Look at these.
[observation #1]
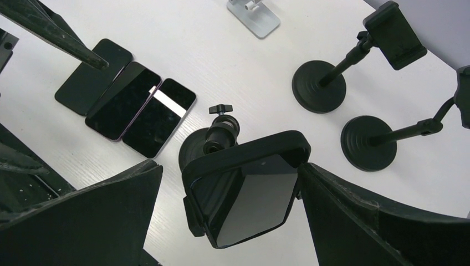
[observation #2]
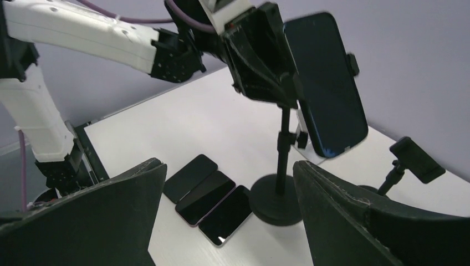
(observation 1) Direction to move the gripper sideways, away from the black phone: right.
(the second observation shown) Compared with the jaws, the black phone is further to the right in the image.
